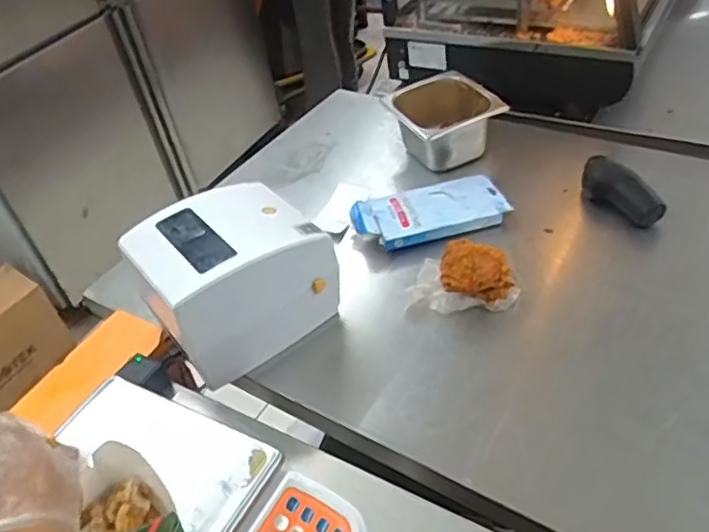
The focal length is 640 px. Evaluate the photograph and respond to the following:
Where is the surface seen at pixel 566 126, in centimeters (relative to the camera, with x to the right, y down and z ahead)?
(38.5, -25.3, 114.8)

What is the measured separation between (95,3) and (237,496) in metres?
1.834

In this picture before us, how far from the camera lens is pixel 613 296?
855 mm

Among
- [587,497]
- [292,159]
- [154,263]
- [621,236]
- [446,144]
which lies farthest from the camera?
[292,159]

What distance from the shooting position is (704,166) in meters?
1.003

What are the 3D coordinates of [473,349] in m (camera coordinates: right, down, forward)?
(0.152, 0.106, 0.807)

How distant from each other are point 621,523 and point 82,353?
685 mm

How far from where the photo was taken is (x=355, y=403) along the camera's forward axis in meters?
0.767

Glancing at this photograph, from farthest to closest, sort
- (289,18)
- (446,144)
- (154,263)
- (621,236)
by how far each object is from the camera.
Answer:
(289,18), (446,144), (621,236), (154,263)

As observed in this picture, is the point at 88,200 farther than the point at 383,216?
Yes

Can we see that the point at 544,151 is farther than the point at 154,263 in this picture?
Yes

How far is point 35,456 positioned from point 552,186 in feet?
2.822

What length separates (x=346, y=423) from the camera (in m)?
0.748

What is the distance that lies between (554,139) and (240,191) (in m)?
0.589

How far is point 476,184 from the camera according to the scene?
1024 millimetres

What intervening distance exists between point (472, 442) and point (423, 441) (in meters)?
0.054

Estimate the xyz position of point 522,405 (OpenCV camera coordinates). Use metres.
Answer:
(0.196, 0.162, 0.738)

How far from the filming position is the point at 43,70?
1855 mm

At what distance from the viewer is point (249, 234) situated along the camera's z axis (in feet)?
2.563

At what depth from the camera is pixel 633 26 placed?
3.450ft

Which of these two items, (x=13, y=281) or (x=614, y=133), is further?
(x=13, y=281)

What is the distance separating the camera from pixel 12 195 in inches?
71.41

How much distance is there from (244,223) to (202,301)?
0.122m
